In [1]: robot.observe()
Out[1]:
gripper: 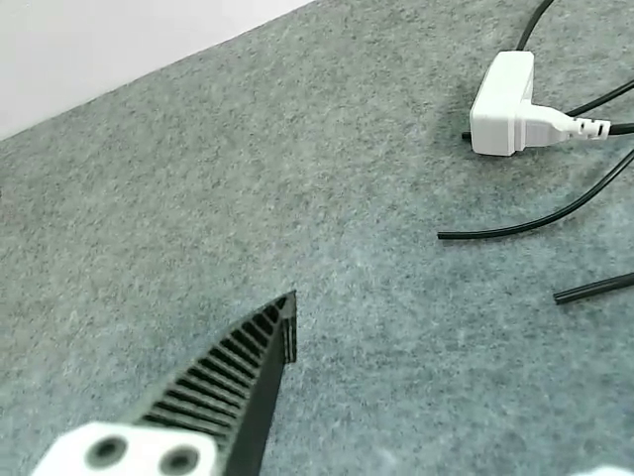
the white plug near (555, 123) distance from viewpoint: 20.2 cm.
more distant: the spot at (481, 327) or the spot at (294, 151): The spot at (294, 151).
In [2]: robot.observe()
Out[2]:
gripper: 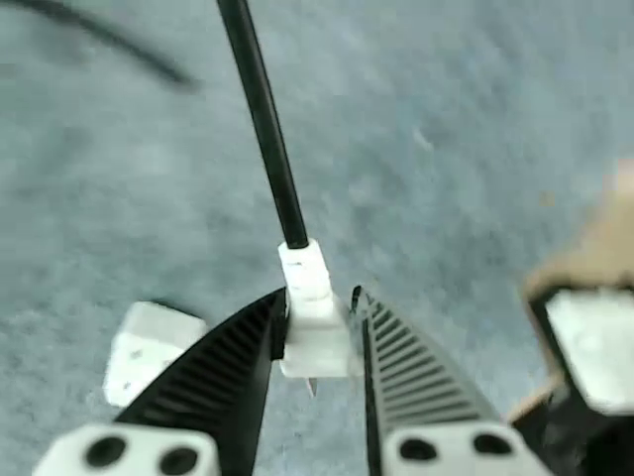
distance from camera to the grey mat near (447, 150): 14.5 cm.
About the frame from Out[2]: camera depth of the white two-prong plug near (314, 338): 12.6 cm.
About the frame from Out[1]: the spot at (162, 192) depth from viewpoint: 32.0 cm.
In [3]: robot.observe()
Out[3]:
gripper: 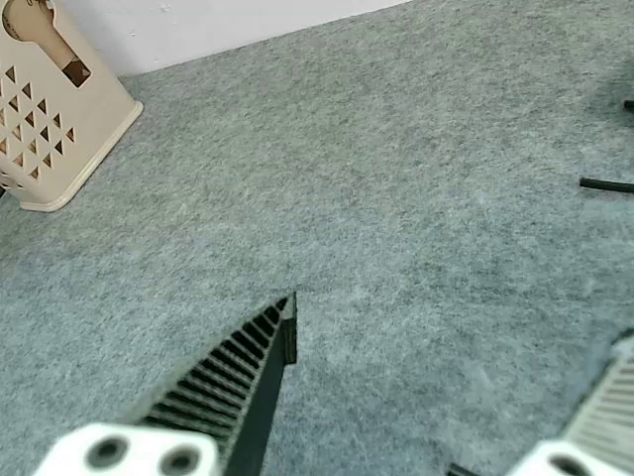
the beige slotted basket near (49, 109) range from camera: 36.6 cm.
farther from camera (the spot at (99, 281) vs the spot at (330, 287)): The spot at (99, 281).
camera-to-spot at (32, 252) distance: 35.2 cm.
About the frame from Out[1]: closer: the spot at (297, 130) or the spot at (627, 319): The spot at (627, 319).
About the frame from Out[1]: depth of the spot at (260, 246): 26.6 cm.
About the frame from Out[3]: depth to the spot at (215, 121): 37.5 cm.
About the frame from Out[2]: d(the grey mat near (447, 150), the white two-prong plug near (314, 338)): 7.4 cm.
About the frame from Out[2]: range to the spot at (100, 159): 15.1 cm.
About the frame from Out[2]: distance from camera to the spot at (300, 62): 13.3 cm.
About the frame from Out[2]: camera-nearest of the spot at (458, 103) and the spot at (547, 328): The spot at (458, 103).
